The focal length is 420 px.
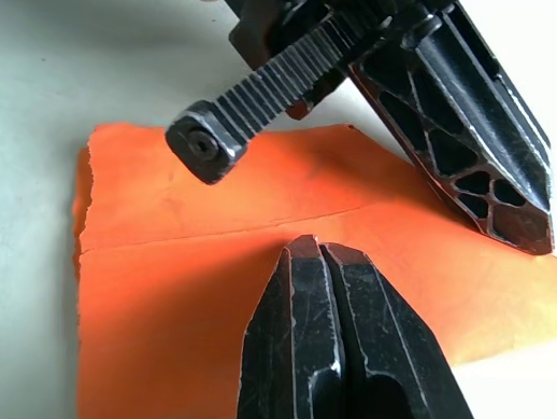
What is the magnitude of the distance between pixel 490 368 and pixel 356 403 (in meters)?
0.06

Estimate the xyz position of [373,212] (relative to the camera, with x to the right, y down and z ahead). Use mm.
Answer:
(27, 1, 116)

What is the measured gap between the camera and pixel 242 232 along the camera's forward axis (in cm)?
10.7

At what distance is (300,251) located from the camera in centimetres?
8.4

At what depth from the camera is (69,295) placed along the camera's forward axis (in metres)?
0.10

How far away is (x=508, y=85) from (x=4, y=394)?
0.14 meters

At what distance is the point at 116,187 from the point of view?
4.07 inches

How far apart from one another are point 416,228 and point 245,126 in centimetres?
6.0

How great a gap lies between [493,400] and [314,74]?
88 millimetres

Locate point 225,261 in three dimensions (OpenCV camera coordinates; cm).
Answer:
(-1.3, 1.2, 10.1)

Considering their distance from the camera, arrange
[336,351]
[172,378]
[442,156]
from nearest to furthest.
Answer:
[336,351] → [172,378] → [442,156]

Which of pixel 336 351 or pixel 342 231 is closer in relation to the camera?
pixel 336 351

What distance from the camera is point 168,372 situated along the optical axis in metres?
0.09

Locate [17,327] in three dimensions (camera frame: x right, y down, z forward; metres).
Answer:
(-0.056, 0.025, 0.091)

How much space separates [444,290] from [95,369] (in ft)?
0.27

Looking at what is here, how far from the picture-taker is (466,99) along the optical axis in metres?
0.10

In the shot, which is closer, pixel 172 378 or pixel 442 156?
pixel 172 378

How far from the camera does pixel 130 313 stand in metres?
0.09

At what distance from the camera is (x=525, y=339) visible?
101 mm

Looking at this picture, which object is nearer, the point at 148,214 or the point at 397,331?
the point at 397,331

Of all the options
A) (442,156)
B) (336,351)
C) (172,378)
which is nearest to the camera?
(336,351)

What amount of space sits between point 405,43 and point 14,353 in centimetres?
10.8

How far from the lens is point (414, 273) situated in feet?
0.35
